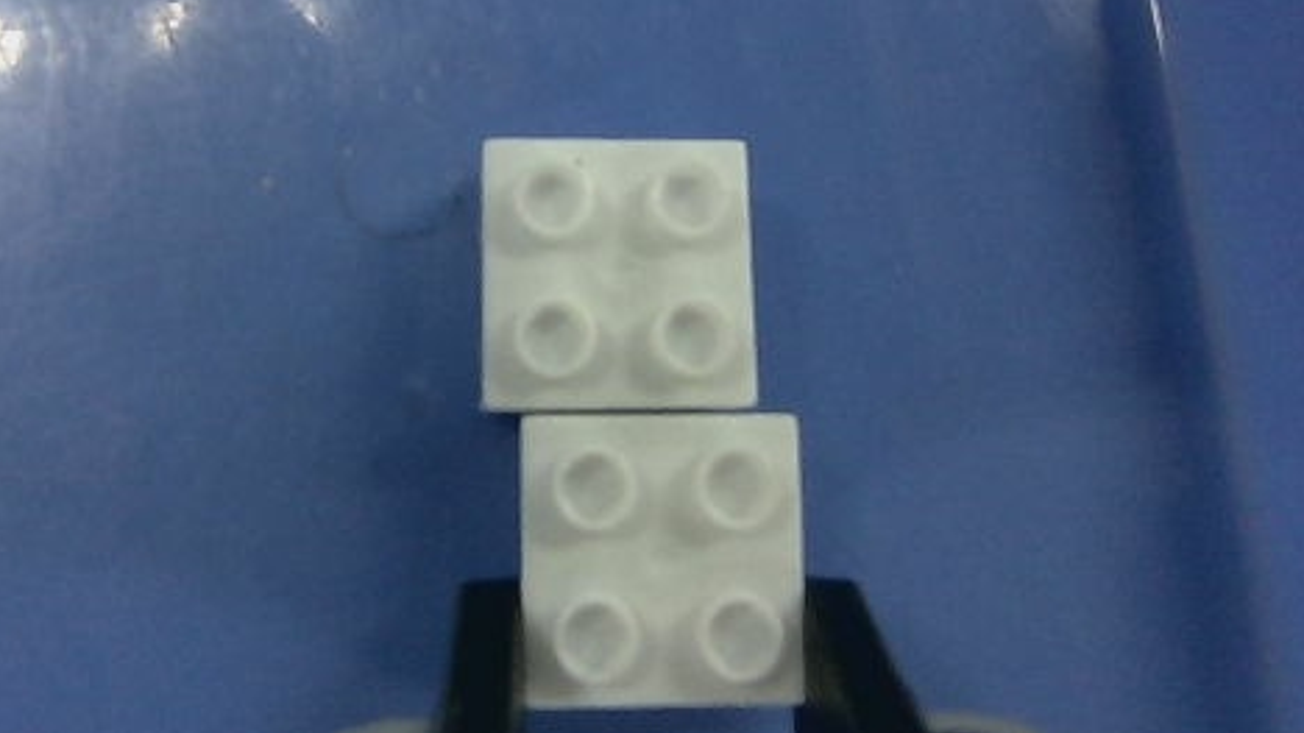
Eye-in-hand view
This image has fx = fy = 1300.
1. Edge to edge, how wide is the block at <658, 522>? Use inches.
The real width of the block at <658, 522> is roughly 1.2 in.
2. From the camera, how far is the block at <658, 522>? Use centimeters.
The range from the camera to the block at <658, 522> is 14.3 cm.
